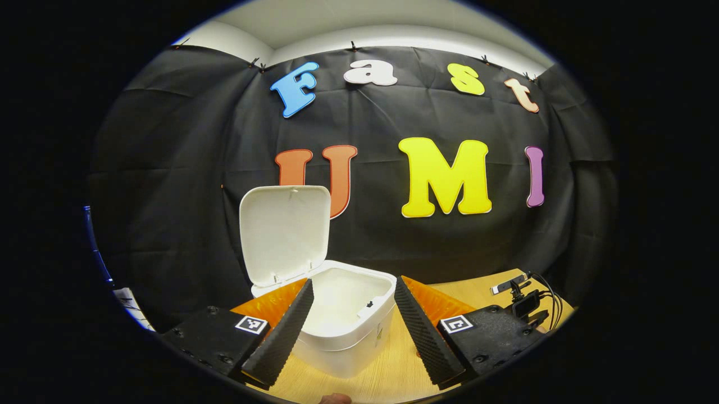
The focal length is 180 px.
Range to the point at x=397, y=139?
A) 565 millimetres
B) 939 millimetres
C) 340 millimetres

A

What's the distance to the point at x=444, y=111 from the camera position?
A) 248 millimetres
B) 537 millimetres

B

The point at x=219, y=154 is how far from the camera?
A) 1158 millimetres
B) 555 millimetres

B

What's the distance to the point at x=243, y=147 from the camera position?
A) 1268 millimetres
B) 597 millimetres

B

At what distance from the camera does the point at x=219, y=120 appear?
A) 723 millimetres
B) 514 millimetres
C) 1017 millimetres

B

Kindly provide the distance between the point at x=219, y=154 and the point at x=397, y=139.
A) 357 millimetres
B) 178 millimetres
C) 716 millimetres

C

So how far away from us is the point at x=227, y=265 in this picture?
A) 576 millimetres
B) 2042 millimetres
C) 1085 millimetres

A

